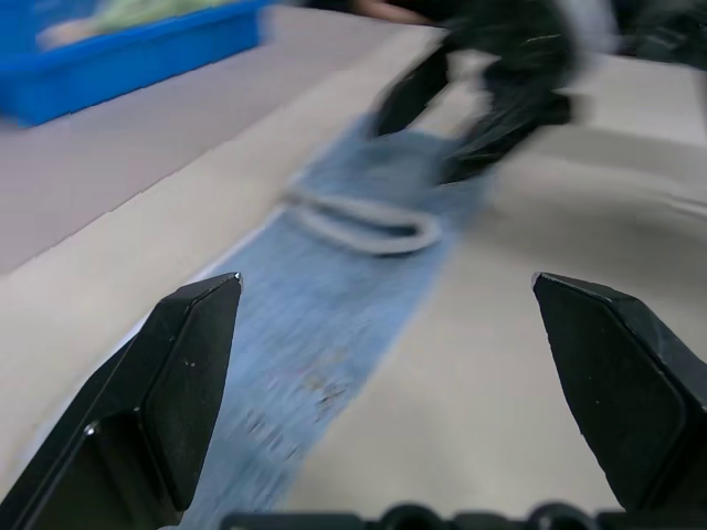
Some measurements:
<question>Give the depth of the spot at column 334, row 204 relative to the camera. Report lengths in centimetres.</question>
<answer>29.4 cm</answer>
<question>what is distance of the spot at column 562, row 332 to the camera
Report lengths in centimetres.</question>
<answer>9.2 cm</answer>
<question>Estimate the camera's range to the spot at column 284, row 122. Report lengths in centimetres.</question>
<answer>41.0 cm</answer>
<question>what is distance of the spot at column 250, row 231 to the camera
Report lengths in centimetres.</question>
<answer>28.5 cm</answer>
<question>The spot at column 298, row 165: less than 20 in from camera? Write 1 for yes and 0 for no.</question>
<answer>1</answer>
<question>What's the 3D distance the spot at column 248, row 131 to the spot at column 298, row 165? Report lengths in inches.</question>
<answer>3.3 in</answer>
